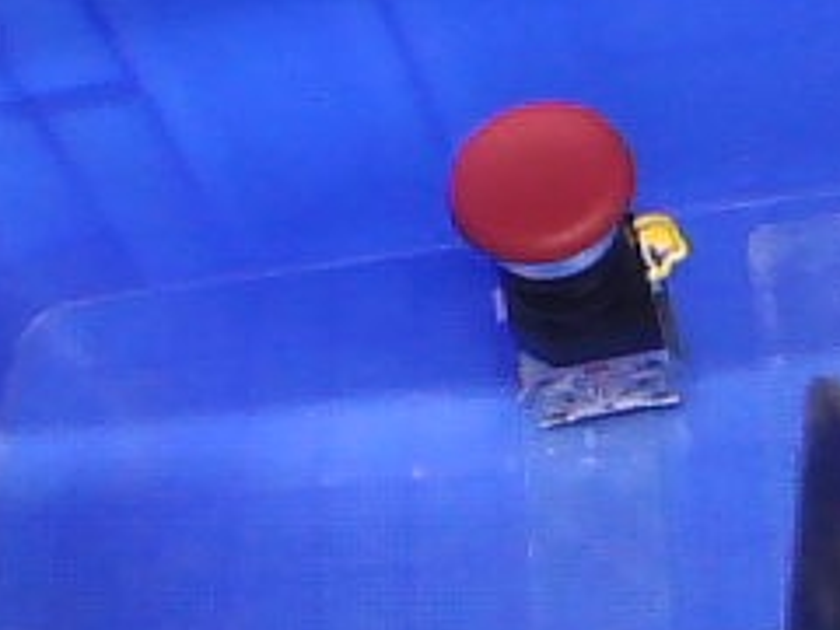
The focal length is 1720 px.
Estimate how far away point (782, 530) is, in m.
0.37
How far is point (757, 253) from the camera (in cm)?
41.1
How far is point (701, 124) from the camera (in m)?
0.40
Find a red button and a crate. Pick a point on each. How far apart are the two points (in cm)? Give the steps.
Red button: pixel (547, 176), depth ~ 34.9 cm
Crate: pixel (1, 127), depth ~ 41.9 cm
Difference in the image plane ~ 12.3 cm
Depth difference = 41.9 - 34.9 = 7.0 cm
Distance = sqrt(difference in the image plane**2 + depth difference**2) = sqrt(12.3**2 + 7.0**2) = 14.2 cm
